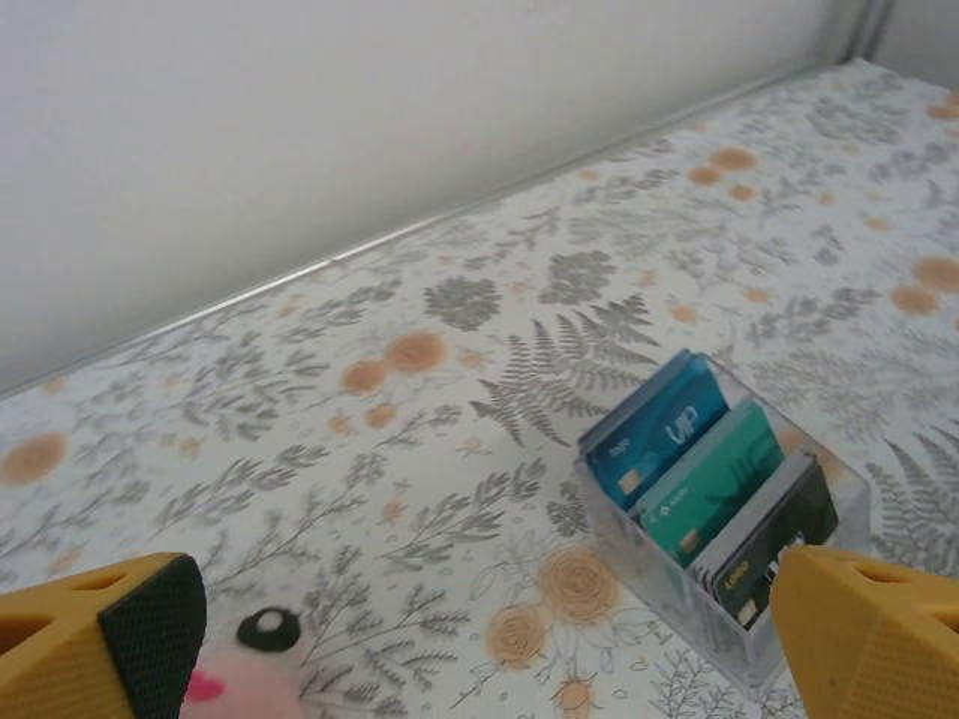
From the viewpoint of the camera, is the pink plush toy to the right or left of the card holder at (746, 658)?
left
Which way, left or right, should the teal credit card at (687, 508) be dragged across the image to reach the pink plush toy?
left
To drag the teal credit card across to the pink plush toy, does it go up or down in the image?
down
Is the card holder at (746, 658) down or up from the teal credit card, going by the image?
down
